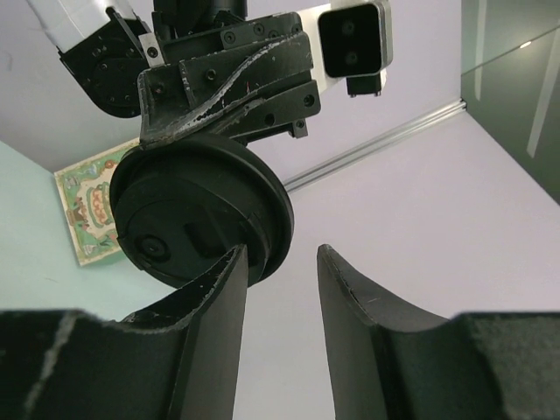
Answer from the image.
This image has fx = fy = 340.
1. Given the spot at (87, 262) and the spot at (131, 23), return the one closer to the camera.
the spot at (131, 23)
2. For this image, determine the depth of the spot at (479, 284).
0.712 m
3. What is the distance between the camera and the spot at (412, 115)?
0.937 m
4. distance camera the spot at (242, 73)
0.178 m
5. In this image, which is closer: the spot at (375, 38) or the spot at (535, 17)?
the spot at (375, 38)
